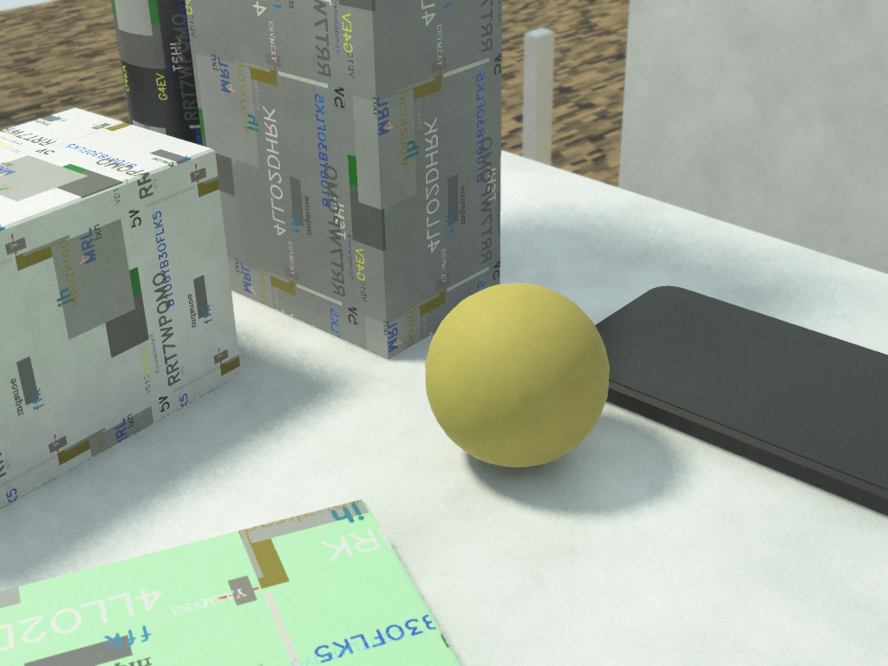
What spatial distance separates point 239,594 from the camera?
11.19 inches

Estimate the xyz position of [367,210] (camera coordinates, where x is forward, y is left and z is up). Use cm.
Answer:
(38.6, 2.5, 4.0)

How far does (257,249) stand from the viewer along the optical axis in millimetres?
435

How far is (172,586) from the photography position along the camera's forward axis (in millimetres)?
287

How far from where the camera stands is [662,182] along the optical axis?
0.906m

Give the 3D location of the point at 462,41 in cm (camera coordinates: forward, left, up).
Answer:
(38.6, -0.6, 9.6)

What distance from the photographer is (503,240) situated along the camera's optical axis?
0.495 metres

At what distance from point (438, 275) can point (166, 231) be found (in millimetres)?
102

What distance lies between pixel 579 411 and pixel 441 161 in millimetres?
113

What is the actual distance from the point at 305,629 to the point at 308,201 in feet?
0.573

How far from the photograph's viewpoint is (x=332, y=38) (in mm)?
366

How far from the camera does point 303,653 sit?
0.267m

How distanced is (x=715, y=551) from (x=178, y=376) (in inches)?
6.93

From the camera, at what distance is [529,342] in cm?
32.1

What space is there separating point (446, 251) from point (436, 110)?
0.173ft

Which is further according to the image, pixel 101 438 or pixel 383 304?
pixel 383 304

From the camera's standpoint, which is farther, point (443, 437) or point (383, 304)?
point (383, 304)

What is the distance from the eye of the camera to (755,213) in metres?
0.855

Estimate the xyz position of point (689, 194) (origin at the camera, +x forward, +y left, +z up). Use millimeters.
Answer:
(892, -187, 105)
